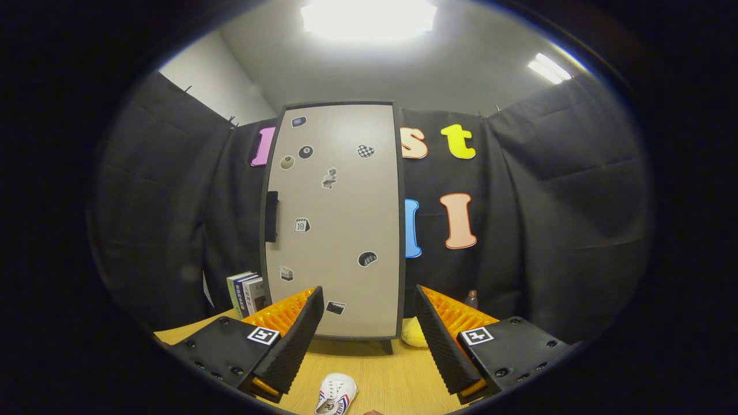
Of the shoe cabinet at [337, 222] and pixel [532, 241], the camera is closer to the shoe cabinet at [337, 222].
The camera depth at the bottle at [471, 300] is 57 cm.
Looking through the camera, pixel [438, 207] is about 90 cm away.
